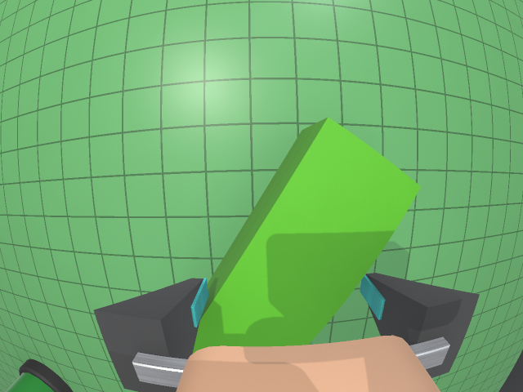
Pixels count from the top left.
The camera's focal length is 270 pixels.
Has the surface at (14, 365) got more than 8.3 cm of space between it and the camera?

yep

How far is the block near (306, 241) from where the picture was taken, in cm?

10.8 cm

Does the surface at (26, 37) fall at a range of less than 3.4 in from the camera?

nope

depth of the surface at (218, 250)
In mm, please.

175 mm

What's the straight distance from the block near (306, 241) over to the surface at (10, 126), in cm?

26.1 cm

